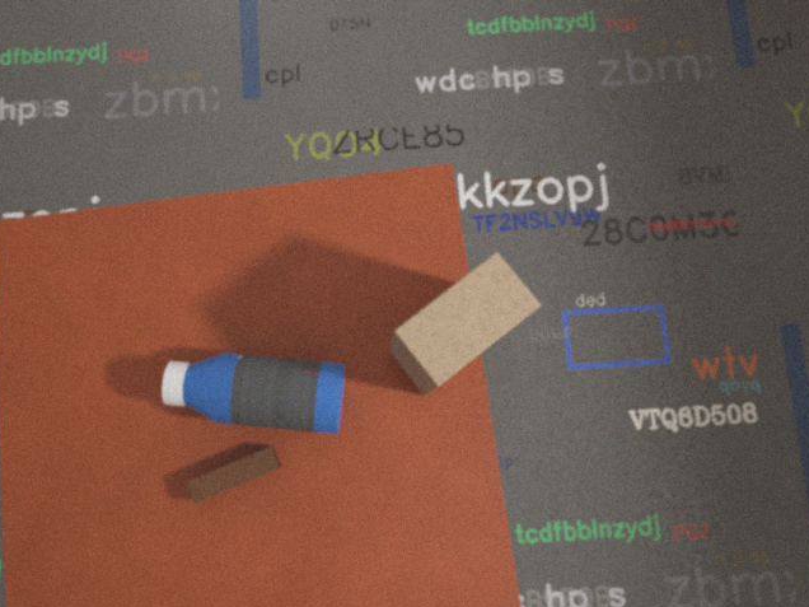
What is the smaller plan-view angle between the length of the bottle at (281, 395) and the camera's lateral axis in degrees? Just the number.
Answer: 5
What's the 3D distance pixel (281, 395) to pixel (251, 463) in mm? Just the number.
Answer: 60
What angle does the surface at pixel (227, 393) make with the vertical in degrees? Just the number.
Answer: 79
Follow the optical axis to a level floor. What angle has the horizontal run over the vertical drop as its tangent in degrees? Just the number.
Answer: 10
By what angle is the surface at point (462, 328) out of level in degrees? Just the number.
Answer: 0
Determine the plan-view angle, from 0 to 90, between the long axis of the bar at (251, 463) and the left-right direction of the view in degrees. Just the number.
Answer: 23
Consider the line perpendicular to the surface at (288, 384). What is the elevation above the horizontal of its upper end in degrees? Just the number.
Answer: 78
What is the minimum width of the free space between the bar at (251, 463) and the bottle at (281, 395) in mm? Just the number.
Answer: 13
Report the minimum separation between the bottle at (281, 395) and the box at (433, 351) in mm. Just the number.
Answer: 34
